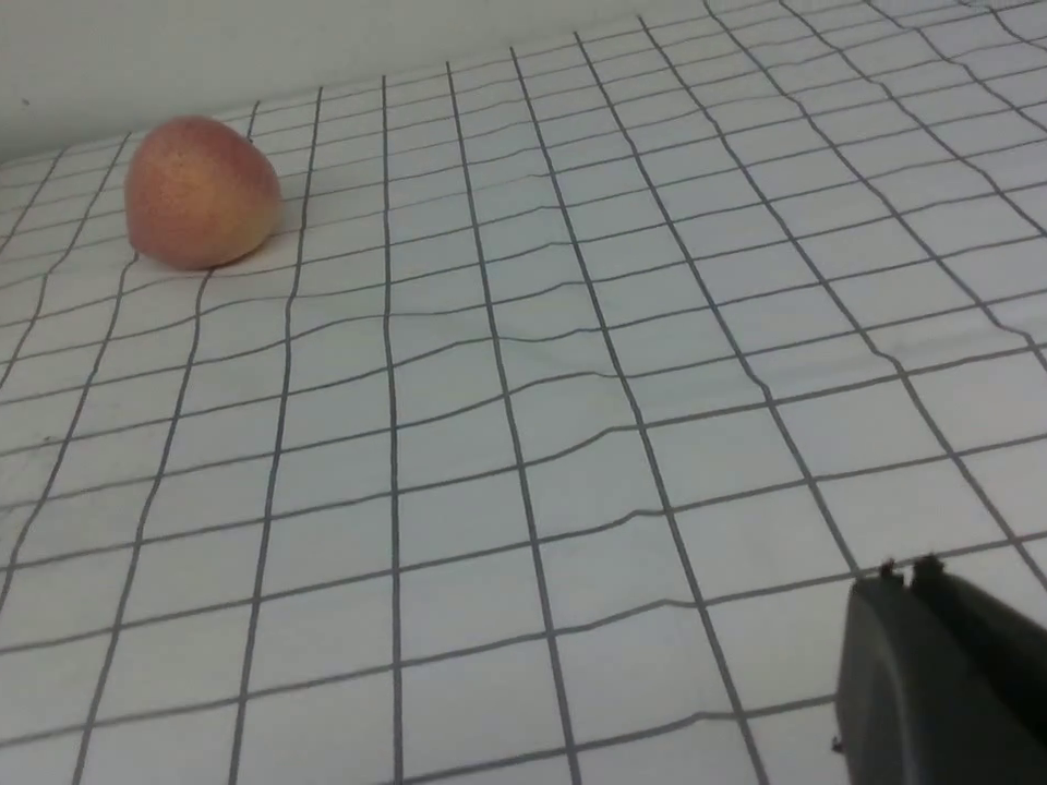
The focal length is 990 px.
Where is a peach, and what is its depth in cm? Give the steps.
Location: (201, 193)
Edges: (124, 193), (280, 193)
Span in the image = 280 - 124 = 156 px
Real span ≈ 7.6 cm
Depth = focal length × real span / span in the image = 990 × 7.6 / 156 = 48.2 cm
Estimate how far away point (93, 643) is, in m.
0.333
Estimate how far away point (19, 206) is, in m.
0.657
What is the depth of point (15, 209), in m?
0.655
